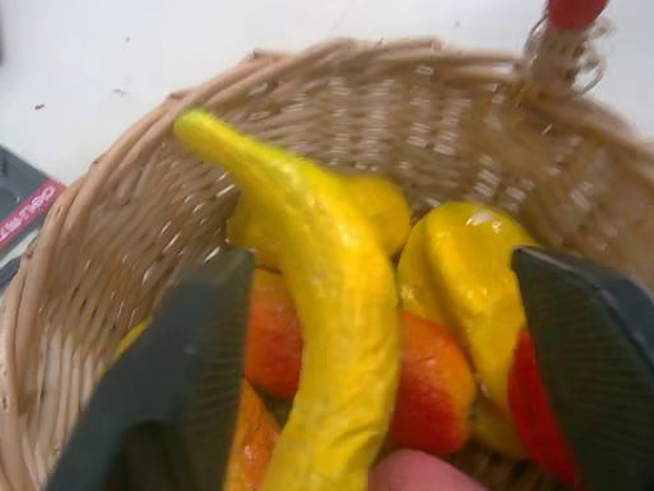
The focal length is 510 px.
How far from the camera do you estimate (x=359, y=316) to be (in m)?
0.148

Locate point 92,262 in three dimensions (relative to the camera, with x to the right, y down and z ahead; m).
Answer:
(-0.082, 0.006, 0.178)

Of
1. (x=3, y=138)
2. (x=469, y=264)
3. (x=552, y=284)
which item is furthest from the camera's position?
(x=3, y=138)

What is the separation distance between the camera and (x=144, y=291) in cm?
20.8

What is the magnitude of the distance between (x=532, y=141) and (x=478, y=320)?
0.228ft

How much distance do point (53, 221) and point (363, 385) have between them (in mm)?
113

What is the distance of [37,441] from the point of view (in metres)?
0.135

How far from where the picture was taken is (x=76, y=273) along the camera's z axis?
0.563 ft

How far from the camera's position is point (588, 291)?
74mm

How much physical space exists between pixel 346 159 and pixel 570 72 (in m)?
0.100

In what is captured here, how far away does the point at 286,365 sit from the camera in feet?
0.641

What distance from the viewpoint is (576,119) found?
16.7 cm

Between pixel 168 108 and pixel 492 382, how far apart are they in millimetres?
153

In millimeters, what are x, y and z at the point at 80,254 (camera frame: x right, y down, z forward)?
(-84, 3, 171)

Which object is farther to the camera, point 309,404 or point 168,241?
point 168,241

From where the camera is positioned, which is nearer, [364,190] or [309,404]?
[309,404]

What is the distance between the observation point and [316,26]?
1.255 ft

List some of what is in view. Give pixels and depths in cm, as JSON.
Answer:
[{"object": "banana", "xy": [327, 302], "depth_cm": 15.1}]
